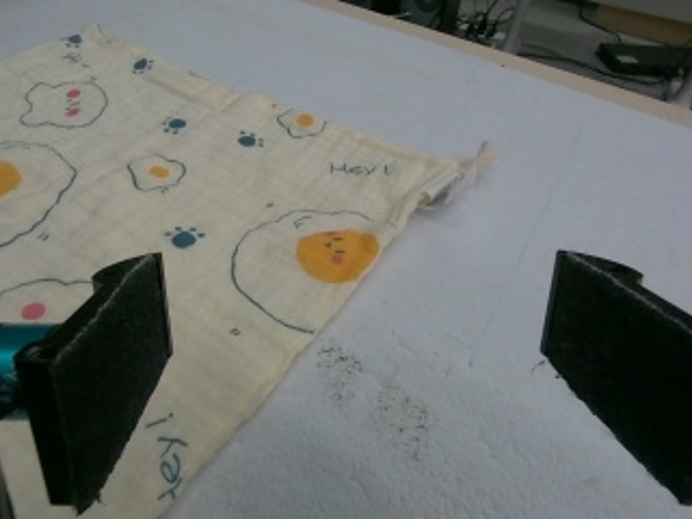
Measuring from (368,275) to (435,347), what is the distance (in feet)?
0.140

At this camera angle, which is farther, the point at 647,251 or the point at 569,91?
the point at 569,91

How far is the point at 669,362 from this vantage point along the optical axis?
0.235ft

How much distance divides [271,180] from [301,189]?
17 millimetres

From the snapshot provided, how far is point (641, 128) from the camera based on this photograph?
321mm

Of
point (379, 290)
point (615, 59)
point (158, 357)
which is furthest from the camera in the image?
point (615, 59)

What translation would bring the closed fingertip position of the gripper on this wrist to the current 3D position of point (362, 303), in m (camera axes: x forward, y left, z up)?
(0.086, -0.007, -0.012)

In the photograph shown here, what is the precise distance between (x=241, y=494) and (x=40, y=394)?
0.330 ft

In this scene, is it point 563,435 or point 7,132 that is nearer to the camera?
point 563,435

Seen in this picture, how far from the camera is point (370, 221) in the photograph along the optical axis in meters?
0.234

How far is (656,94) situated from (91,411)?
2140 millimetres

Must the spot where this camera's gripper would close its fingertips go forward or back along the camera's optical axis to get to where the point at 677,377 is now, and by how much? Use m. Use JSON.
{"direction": "back", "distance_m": 0.043}

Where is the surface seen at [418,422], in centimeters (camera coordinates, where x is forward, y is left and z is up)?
(16.7, -2.5, -5.7)

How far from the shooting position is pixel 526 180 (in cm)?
27.0

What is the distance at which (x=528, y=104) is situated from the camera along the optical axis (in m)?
0.329

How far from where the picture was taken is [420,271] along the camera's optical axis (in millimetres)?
215

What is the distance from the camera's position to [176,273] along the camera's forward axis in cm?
19.8

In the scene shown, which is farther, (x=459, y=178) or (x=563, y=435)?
(x=459, y=178)

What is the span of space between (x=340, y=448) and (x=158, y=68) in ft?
0.926

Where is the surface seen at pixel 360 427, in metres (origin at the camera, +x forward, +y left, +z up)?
(0.163, -0.005, -0.058)

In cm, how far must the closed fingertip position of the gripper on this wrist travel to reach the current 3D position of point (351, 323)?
8.1

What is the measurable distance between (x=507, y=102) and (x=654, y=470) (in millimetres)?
294

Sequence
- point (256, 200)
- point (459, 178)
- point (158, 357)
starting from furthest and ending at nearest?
point (459, 178) > point (256, 200) > point (158, 357)

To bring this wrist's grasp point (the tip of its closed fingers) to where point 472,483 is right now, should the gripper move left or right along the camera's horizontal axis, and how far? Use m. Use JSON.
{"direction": "right", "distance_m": 0.041}

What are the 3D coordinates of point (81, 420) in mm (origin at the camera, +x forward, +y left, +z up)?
(65, 39, -24)

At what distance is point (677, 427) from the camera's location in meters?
0.070

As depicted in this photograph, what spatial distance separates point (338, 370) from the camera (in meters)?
0.177
